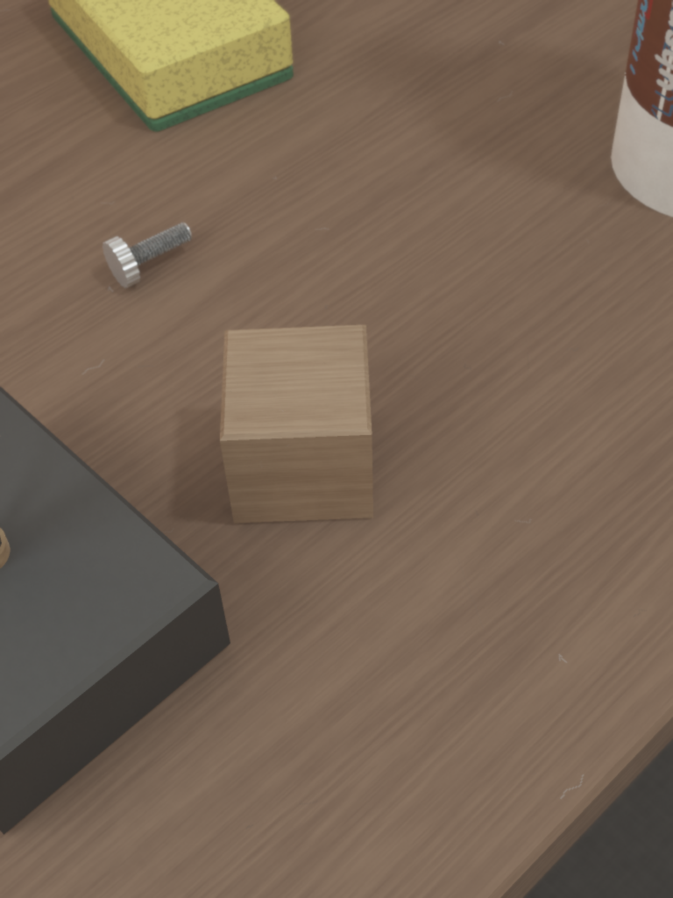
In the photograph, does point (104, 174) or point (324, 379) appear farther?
point (104, 174)

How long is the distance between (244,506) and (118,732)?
8.3 centimetres

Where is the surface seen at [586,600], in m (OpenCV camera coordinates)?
(0.078, 0.047, 0.385)

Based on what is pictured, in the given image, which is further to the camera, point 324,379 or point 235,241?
point 235,241

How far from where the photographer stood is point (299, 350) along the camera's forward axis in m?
0.393

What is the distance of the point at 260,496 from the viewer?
0.395 m

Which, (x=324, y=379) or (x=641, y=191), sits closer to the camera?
(x=324, y=379)

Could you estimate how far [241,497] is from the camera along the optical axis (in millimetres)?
395

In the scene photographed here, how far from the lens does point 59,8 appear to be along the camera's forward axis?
0.577 m

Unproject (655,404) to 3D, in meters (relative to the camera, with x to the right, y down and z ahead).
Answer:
(0.111, -0.015, 0.433)

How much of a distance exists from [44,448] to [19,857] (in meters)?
0.119

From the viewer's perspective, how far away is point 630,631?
0.378m

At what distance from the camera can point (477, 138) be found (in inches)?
20.79

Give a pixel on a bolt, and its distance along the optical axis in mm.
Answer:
(141, 253), 473 mm

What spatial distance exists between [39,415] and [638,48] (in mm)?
259

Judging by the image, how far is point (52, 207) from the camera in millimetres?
509

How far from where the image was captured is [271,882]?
33.4cm

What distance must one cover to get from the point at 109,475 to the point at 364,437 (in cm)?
9.9
